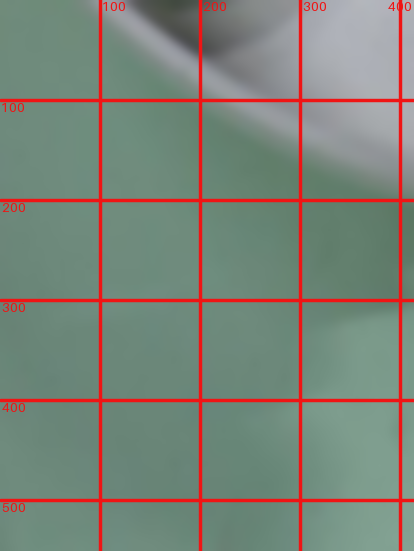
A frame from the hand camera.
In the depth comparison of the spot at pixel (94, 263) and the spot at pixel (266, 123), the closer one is the spot at pixel (266, 123).
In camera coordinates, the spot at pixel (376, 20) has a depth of 0.189 metres.
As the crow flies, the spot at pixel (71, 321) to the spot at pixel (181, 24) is 0.059 metres.
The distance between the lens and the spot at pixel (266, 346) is 0.196 metres.
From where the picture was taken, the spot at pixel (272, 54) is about 0.182 metres away.
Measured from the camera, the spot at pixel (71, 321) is 0.189 metres away.
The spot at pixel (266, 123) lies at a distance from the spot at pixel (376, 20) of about 0.044 metres.
